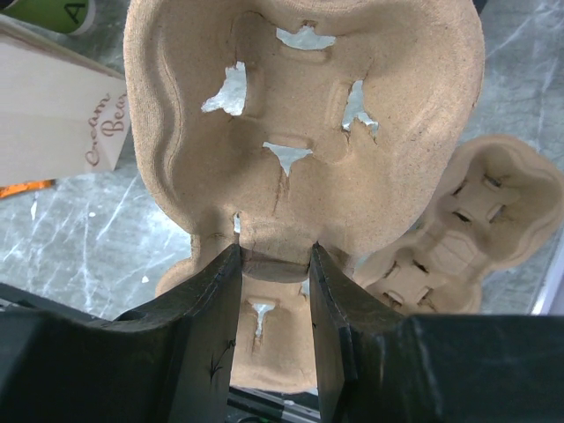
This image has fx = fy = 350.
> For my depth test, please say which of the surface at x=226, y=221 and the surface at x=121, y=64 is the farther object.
The surface at x=121, y=64.
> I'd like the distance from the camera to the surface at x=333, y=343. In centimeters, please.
About 7.2 centimeters from the camera.
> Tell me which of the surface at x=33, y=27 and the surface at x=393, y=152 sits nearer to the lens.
The closer one is the surface at x=393, y=152.
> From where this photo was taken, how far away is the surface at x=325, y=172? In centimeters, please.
Estimated at 14.9 centimeters.
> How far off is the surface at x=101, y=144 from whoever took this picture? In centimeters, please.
That's 37.1 centimeters.
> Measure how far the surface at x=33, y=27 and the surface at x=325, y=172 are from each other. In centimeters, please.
roughly 47.1 centimeters
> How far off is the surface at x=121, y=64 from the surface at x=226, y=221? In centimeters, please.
Looks like 35.7 centimeters.
